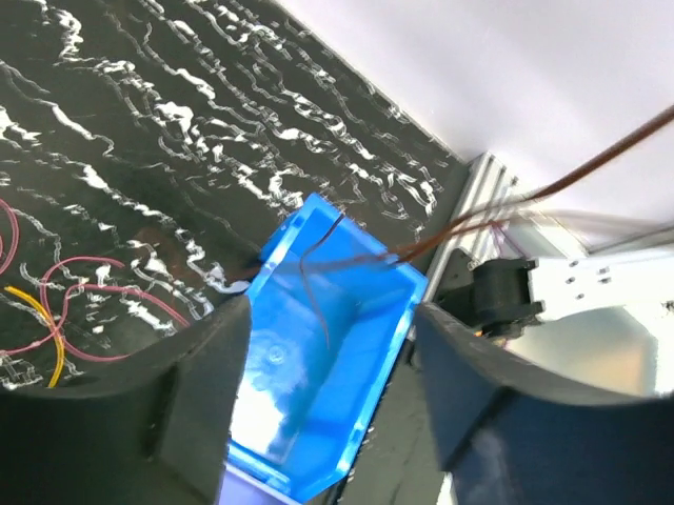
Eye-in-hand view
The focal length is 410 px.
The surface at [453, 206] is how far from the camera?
65 centimeters.
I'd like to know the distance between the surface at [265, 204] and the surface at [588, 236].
64 centimeters.
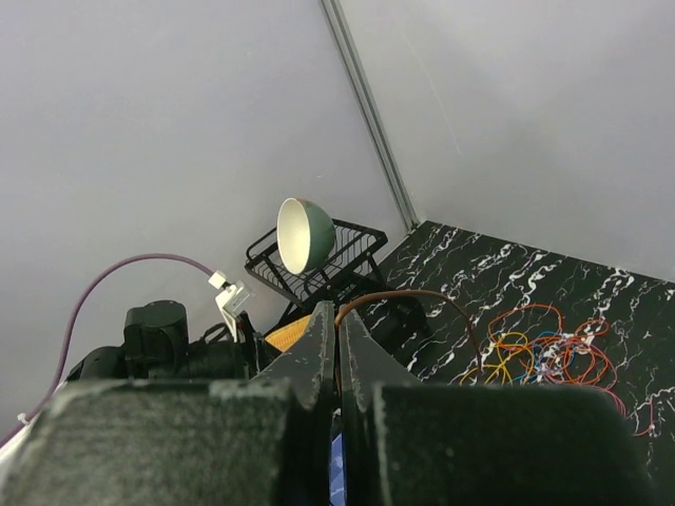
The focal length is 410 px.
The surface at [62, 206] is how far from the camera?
70 centimeters.
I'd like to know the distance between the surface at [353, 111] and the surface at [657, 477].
88 centimeters.
